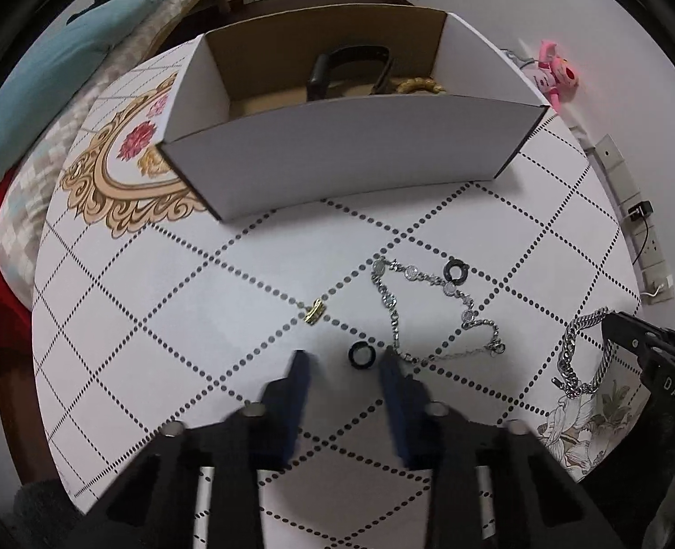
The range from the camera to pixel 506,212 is 14.8 cm.
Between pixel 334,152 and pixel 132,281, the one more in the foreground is pixel 334,152.
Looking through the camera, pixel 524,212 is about 14.9 cm away.
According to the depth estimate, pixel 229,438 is 6.3 cm from the camera.
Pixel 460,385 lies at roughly 12.2 cm from the camera.
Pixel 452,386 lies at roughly 12.3 cm from the camera.
